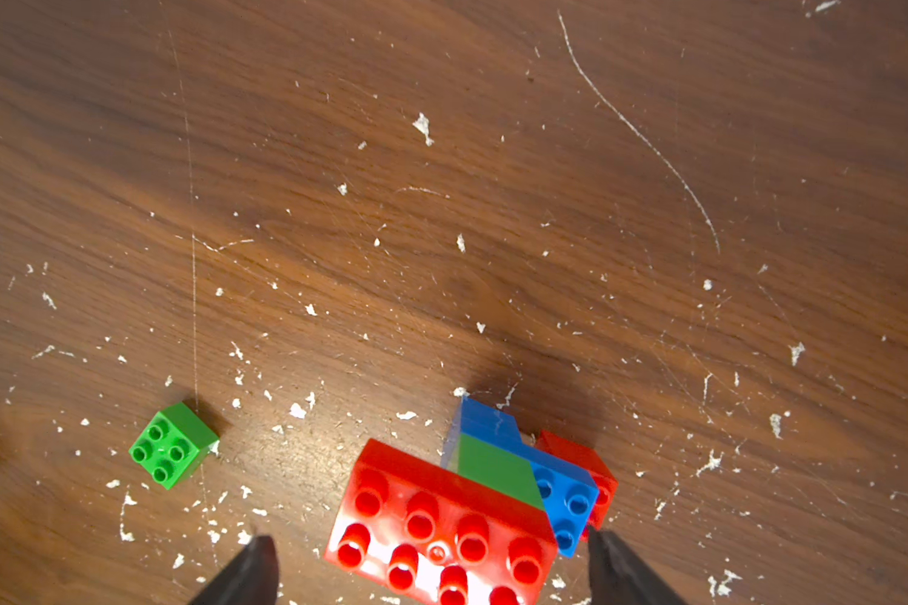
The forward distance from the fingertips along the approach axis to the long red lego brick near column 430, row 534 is 1.6 centimetres.
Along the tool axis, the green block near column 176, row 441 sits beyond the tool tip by 11.5 centimetres.
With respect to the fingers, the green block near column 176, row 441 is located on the left.
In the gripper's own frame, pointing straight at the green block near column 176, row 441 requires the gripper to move down.
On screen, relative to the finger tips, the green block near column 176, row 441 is higher.
